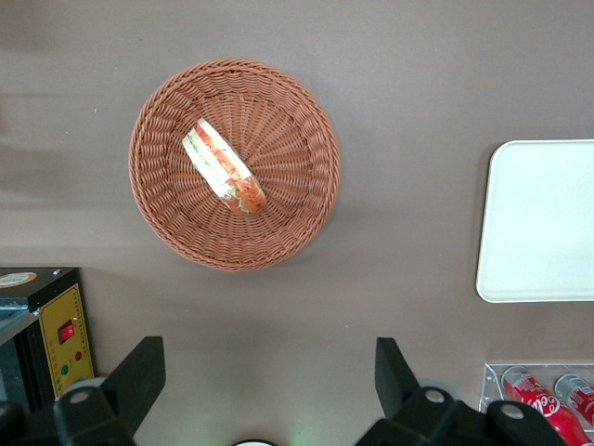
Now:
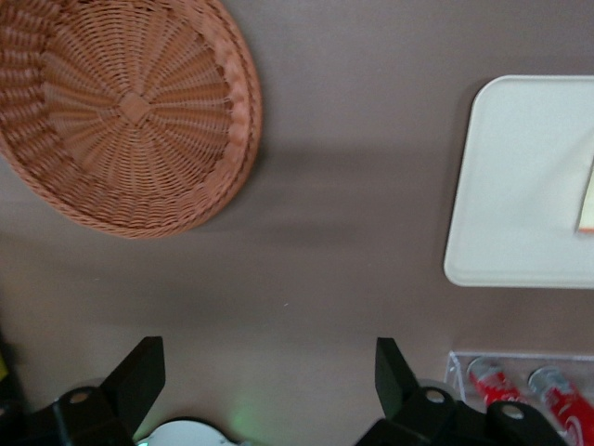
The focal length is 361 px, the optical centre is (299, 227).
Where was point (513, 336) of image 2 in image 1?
[537, 347]
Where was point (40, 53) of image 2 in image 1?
[170, 133]
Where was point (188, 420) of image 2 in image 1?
[256, 441]
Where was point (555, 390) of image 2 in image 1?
[579, 392]
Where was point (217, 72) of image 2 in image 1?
[303, 143]
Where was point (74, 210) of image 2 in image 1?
[188, 249]
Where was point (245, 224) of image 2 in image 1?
[316, 258]
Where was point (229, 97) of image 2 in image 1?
[310, 160]
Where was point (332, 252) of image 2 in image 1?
[386, 279]
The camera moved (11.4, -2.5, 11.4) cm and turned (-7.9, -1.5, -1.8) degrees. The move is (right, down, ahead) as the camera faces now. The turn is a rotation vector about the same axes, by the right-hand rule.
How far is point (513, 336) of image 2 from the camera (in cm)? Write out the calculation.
Match in image 1: (537, 347)
Lens distortion: small
With the camera's turn undone = (537, 347) rotated by (7.9, 1.5, 1.8) degrees = (539, 303)
Shift in y = 303 - 336 = -33 px
Pixels from centre = 303 - 227 = 76 px
Depth = (focal length · move down - pixels from centre · move ahead) / shift = (361 · (-2.5) - 76 · 11.4) / (-33) = (-902.5 - 866.4) / (-33) = -1768.9 / (-33) = 53.6 cm
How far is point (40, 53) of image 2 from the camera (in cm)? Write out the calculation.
Match in image 1: (170, 133)
Lens distortion: small
With the camera's turn undone = (170, 133) rotated by (7.9, 1.5, 1.8) degrees = (179, 75)
Shift in x = 179 - 40 = 139 px
Pixels from centre = 179 - 299 = -120 px
Depth = (focal length · move right - pixels from centre · move ahead) / shift = (361 · 11.4 - (-120) · 11.4) / 139 = (4115.4 - (-1368)) / 139 = 5483.4 / 139 = 39.4 cm
